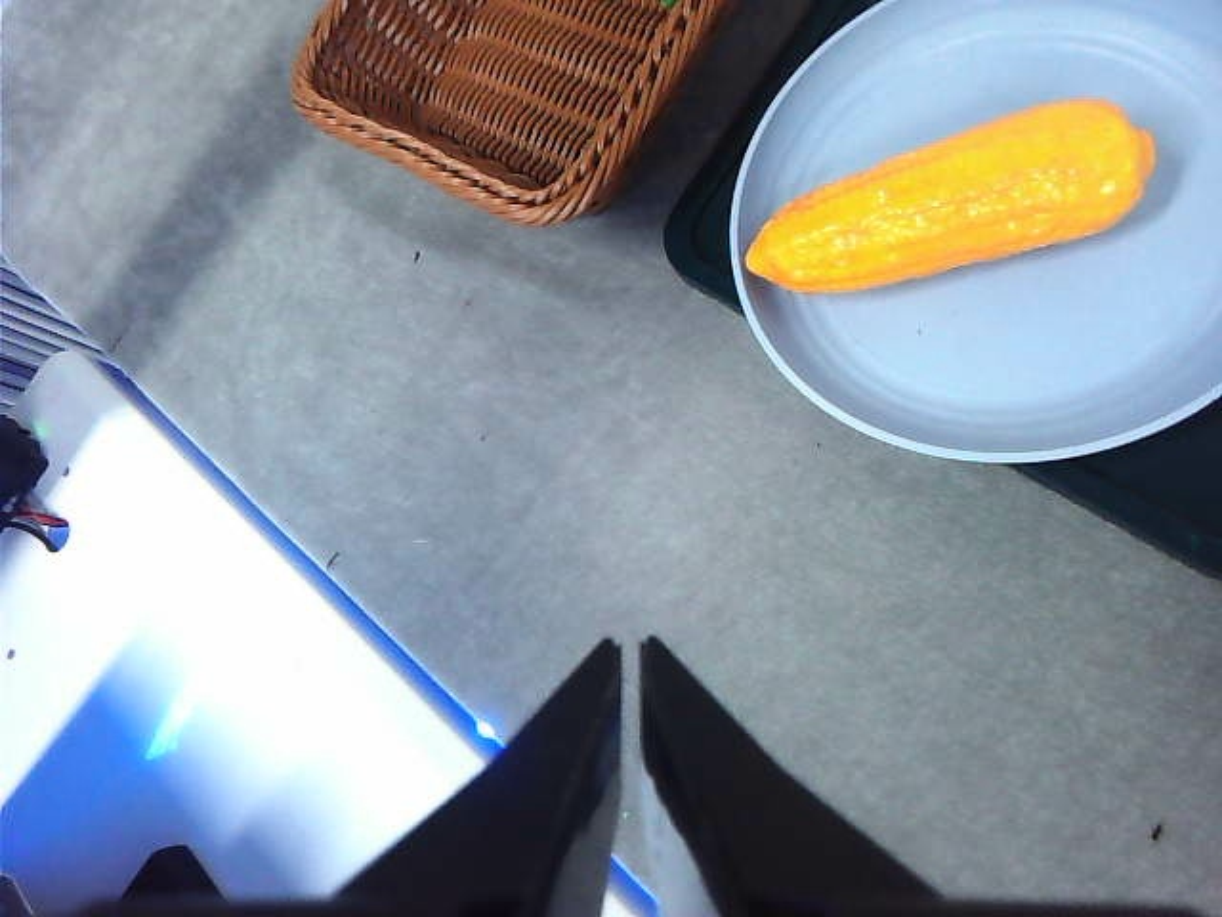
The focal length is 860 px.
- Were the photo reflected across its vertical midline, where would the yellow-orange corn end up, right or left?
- Left.
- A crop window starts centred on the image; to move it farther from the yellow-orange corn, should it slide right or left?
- Left.
